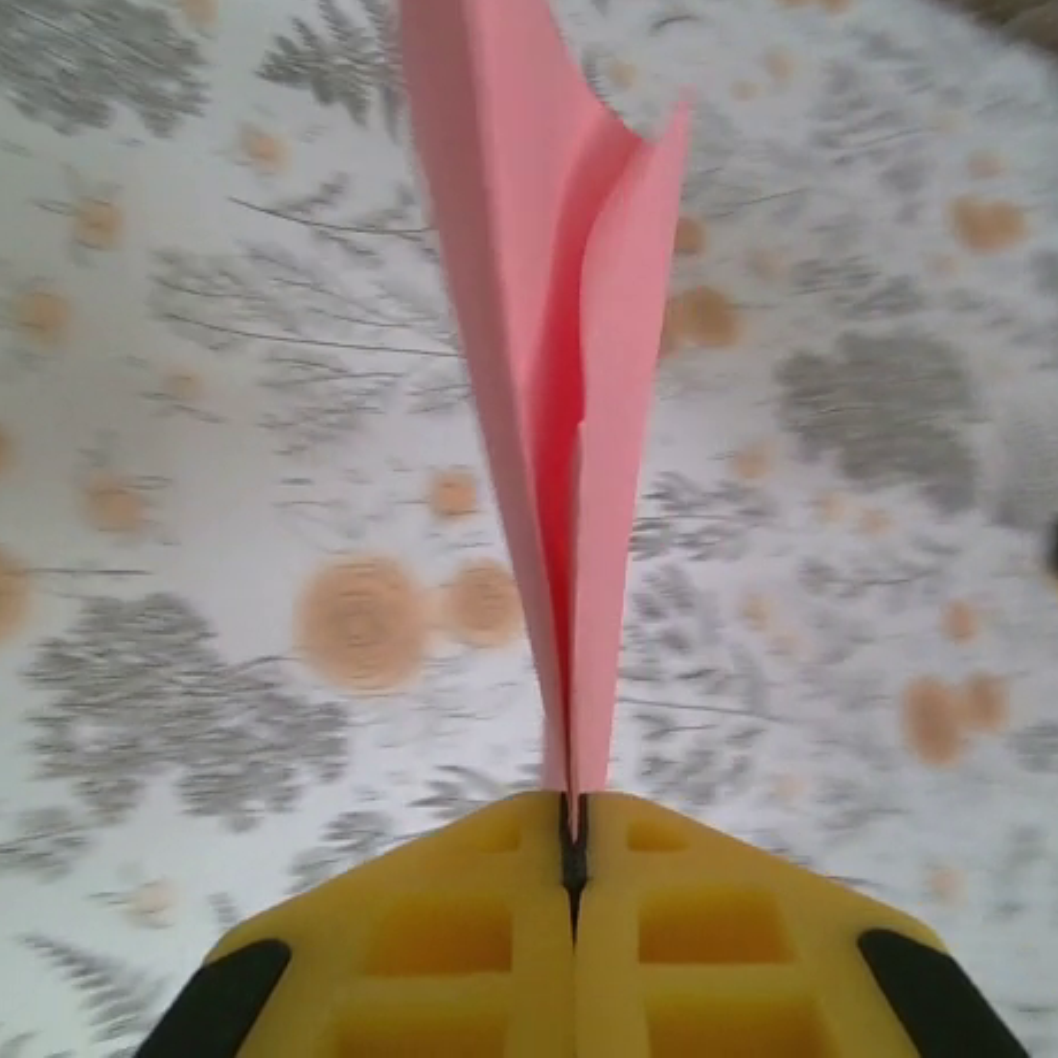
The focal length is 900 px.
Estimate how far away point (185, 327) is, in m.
0.270
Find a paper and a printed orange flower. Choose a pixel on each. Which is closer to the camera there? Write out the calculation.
Paper: pixel (553, 201), depth ≈ 10.1 cm
Printed orange flower: pixel (362, 610), depth ≈ 27.5 cm
Depths: 10.1 < 27.5
Closer: paper
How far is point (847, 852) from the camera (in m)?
0.349
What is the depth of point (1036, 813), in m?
0.415
